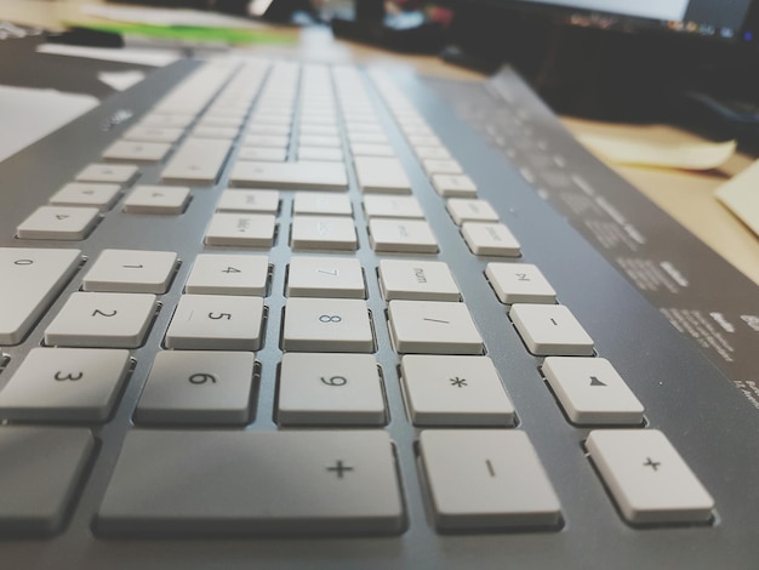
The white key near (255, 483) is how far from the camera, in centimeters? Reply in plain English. The white key near (255, 483) sits about 10.7 cm away.
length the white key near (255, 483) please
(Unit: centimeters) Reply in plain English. It's 3.6 cm long.
